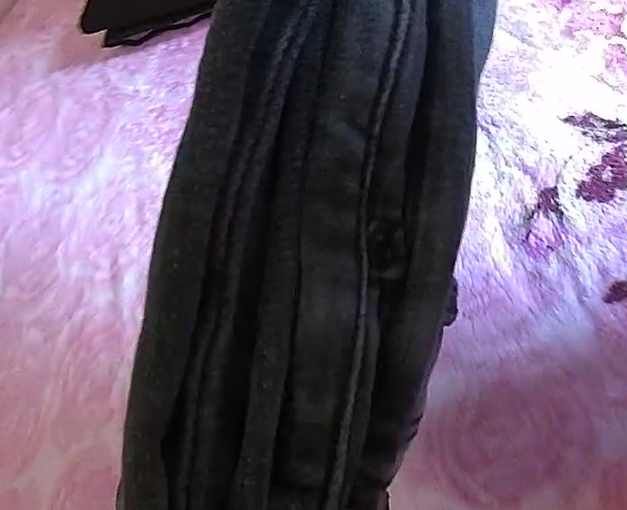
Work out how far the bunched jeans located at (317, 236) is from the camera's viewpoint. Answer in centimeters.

About 9 cm from the camera.

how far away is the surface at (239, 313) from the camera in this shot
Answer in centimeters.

That's 9 cm.

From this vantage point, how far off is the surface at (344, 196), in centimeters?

I'd estimate 9 cm.

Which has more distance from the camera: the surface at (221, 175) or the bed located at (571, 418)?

The bed located at (571, 418).

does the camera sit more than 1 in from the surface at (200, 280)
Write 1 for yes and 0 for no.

1

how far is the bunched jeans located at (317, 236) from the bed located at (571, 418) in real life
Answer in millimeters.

About 328 mm apart.

